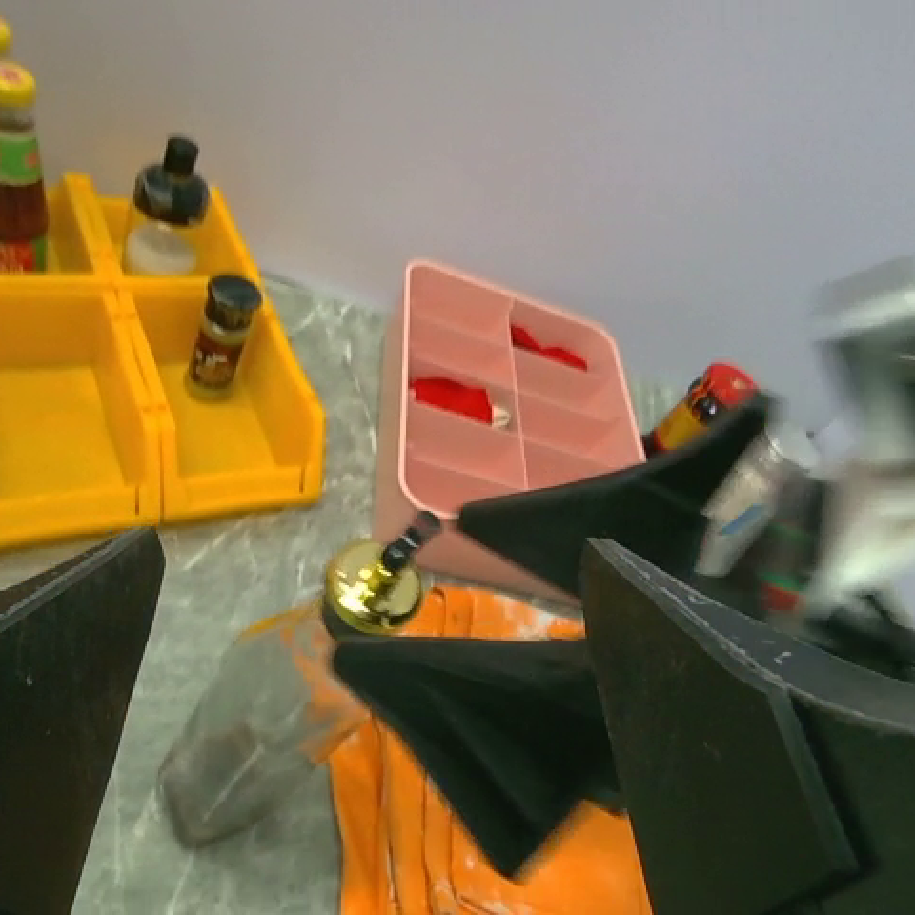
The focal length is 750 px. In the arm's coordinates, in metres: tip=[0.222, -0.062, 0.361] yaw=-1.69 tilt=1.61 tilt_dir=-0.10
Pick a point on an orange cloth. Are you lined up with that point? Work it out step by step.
Orange cloth: pixel (412, 862)
Spot straight below the gripper: (123, 904)
Gap right in the picture ≈ 0.147 m
Gap up in the picture ≈ 0.027 m
Picture right, in the arm's axes = (cos(yaw), sin(yaw)) = (cos(-1.69), sin(-1.69)) = (-0.119, -0.993)
Picture up, in the arm's axes = (-sin(yaw), cos(yaw)) = (0.993, -0.119)
Move = gap right · picture right + gap up · picture up = 0.147 · (-0.119, -0.993) + 0.027 · (0.993, -0.119) = (0.009, -0.149) m
Target = tip + move = (0.222, -0.062) + (0.009, -0.149) = (0.231, -0.211) m
Distance to move = √(0.009² + (-0.149)²) = 0.149 m
Lined up (within 0.02 m)? 0.149 ≥ 0.02, so no
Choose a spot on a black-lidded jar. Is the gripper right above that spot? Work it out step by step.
Black-lidded jar: pixel (235, 296)
Spot straight below the gripper: (123, 904)
Gap right in the picture ≈ -0.029 m, ignoring height (the point only appears right of the landing spot because of the viewpoint)
Gap up in the picture ≈ 0.372 m
Picture right, in the arm's axes = (cos(yaw), sin(yaw)) = (cos(-1.69), sin(-1.69)) = (-0.119, -0.993)
Picture up, in the arm's axes = (-sin(yaw), cos(yaw)) = (0.993, -0.119)
Move = gap right · picture right + gap up · picture up = -0.029 · (-0.119, -0.993) + 0.372 · (0.993, -0.119) = (0.373, -0.015) m
Target = tip + move = (0.222, -0.062) + (0.373, -0.015) = (0.595, -0.077) m
Distance to move = √(0.373² + (-0.015)²) = 0.373 m
Lined up (within 0.02 m)? 0.373 ≥ 0.02, so no
